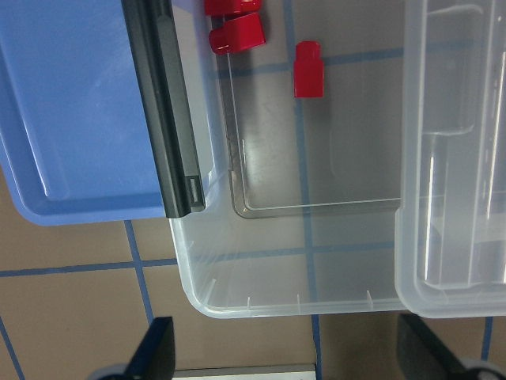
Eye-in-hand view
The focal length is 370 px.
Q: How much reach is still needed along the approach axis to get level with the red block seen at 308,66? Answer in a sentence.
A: Along the tool axis, the red block seen at 308,66 sits beyond the tool tip by 23.7 cm.
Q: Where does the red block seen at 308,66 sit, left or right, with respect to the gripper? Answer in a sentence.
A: Measured against the claw, the red block seen at 308,66 lies right.
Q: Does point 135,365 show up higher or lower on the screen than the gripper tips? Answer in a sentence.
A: Point 135,365 is lower in the image.
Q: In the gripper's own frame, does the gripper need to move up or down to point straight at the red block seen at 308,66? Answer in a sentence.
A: In the gripper's own frame, pointing straight at the red block seen at 308,66 requires the gripper to move up.
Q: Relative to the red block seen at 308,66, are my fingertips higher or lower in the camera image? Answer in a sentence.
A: The fingertips are lower in the camera image.
